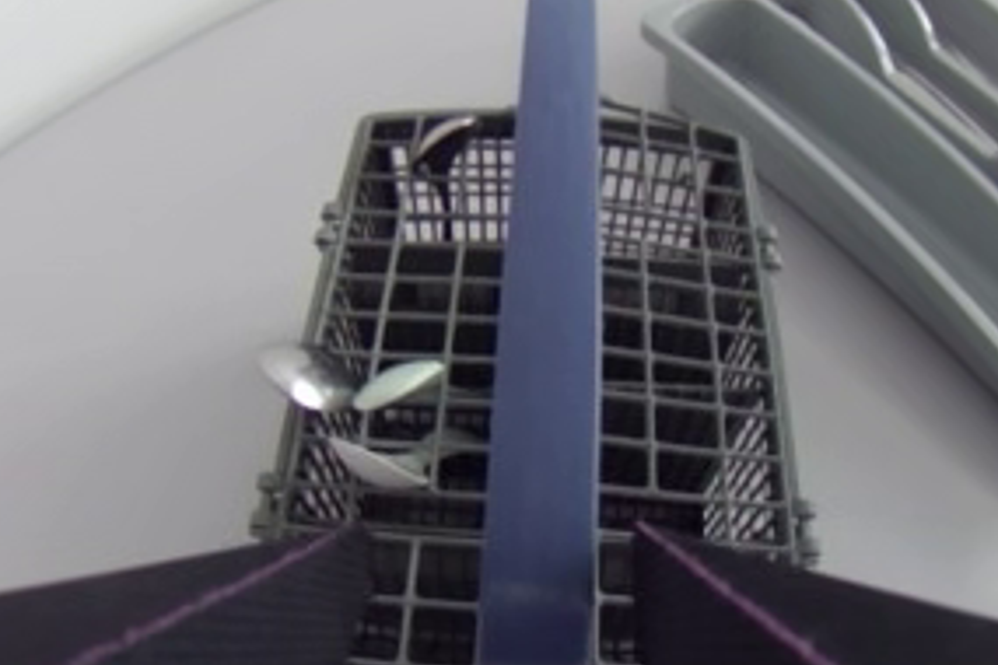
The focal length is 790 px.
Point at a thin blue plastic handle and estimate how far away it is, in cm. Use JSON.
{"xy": [541, 516], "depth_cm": 13.1}
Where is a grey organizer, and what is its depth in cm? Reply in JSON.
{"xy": [947, 148], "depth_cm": 39.4}
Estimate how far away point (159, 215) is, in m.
0.421
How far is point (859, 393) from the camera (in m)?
0.368
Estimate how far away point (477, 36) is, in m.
0.510
